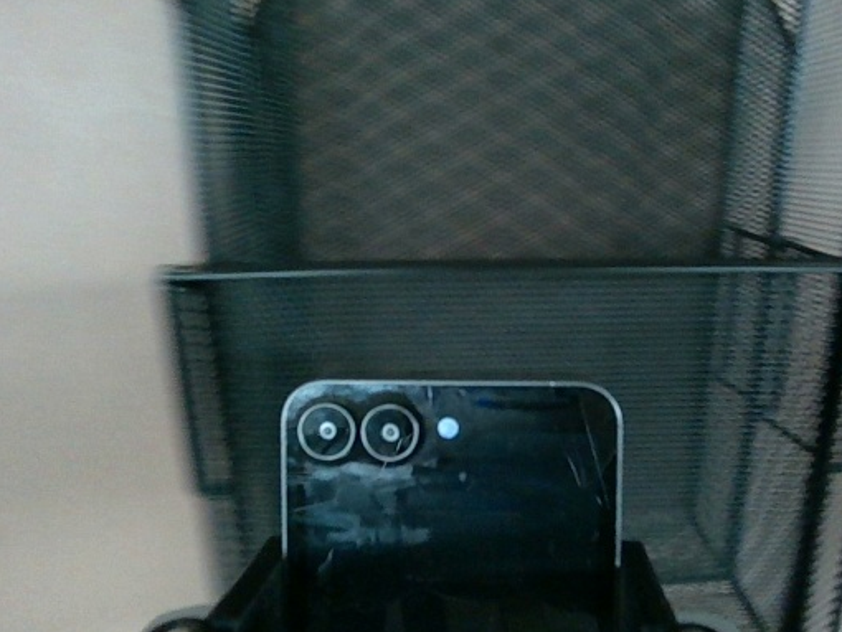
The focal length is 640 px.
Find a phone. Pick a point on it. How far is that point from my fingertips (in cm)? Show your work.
Where the fingertips would meet: pixel (460, 565), depth ≈ 16.4 cm
Phone: pixel (453, 507), depth ≈ 14.3 cm
Forward = object depth − fingertip depth = 14.3 − 16.4 = -2.1 cm
Right of the fingertips ≈ 0.0 cm
Down from the fingertips ≈ -2.1 cm
Distance = √(forward² + right² + down²) = √((-2.1)² + 0.0² + (-2.1)²) = 3.0 cm
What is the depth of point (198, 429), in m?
0.226
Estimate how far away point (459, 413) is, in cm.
14.2
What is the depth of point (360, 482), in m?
0.143
